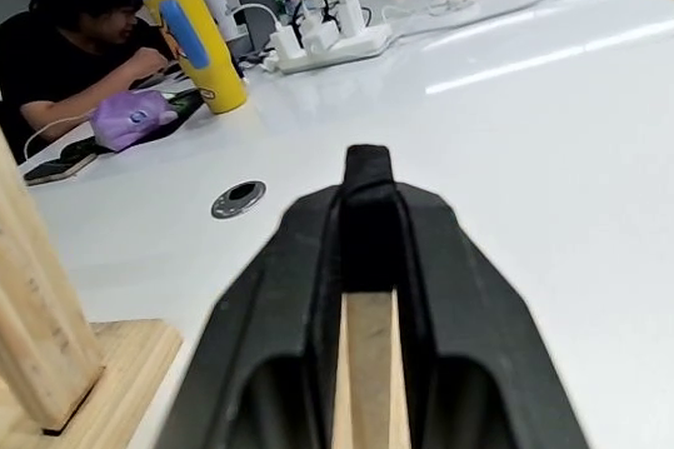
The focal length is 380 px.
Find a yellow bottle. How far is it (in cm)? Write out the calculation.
Location: (175, 1)
Endpoints: (177, 54), (218, 32)
Size in the image = √((218 - 177)² + (54 - 32)²) = 47 px
True size ≈ 7.2 cm
Depth = focal length × true size / size in the image = 380 × 7.2 / 47 = 58.2 cm
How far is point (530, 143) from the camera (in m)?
0.305
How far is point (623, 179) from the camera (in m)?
0.245
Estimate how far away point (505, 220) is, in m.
0.245
